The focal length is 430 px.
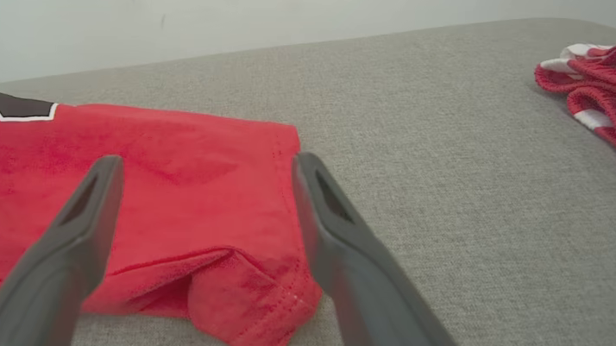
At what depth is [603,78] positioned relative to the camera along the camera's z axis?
277 mm

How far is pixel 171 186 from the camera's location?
0.220 m

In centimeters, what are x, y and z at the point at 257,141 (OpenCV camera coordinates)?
(-3.0, -1.9, 24.8)

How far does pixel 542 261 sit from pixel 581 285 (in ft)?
0.052

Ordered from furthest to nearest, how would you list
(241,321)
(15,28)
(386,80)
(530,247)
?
(15,28), (386,80), (530,247), (241,321)

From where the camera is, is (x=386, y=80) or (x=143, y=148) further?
(x=386, y=80)

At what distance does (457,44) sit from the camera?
0.410m

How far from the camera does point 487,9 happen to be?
613 mm

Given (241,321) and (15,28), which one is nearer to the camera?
(241,321)

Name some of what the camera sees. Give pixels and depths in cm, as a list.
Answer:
- garment (15, 175): 21.0 cm

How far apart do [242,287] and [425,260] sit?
88mm

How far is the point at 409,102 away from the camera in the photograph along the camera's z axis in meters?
0.314

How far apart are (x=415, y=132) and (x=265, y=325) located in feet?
0.548

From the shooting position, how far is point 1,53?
0.539m

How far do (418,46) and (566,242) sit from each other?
24.5 cm

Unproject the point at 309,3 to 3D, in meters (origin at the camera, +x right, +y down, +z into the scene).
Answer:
(0.002, -0.232, 0.573)

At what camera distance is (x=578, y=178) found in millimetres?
249

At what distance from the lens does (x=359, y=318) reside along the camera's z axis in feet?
0.241
